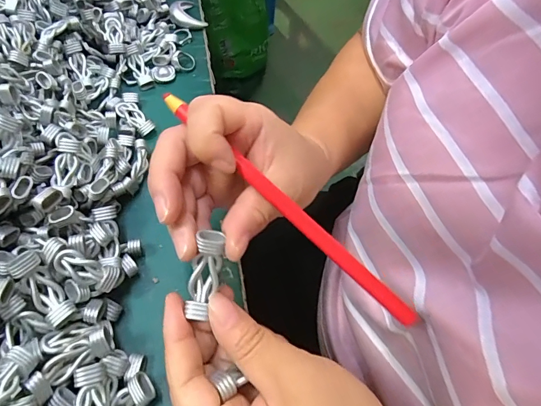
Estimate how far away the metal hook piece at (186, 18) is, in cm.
39.8
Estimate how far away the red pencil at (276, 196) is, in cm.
19.7
